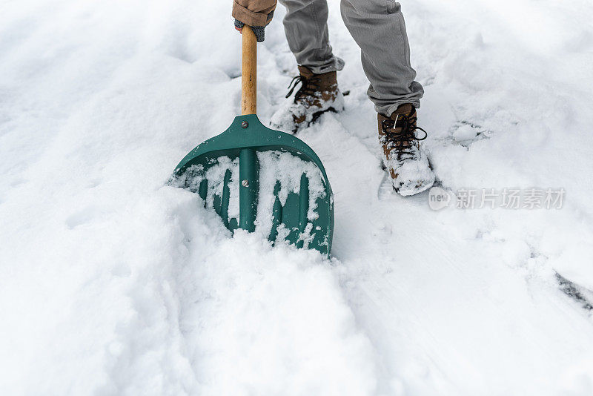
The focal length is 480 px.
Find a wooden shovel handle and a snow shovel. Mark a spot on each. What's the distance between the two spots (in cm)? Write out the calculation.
Wooden shovel handle: at (249, 73), depth ≈ 117.2 cm
Snow shovel: at (261, 175), depth ≈ 112.5 cm
Gap in the image plane ≈ 25.3 cm
Depth gap = 117.2 - 112.5 = 4.7 cm
Distance = sqrt(gap in the image plane^2 + depth gap^2) = sqrt(25.3^2 + 4.7^2) = 25.7 cm
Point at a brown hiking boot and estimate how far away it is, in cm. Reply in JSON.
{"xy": [405, 151], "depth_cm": 121.3}
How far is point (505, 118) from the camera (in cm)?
131.0
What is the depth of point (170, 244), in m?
0.99
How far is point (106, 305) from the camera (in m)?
0.88
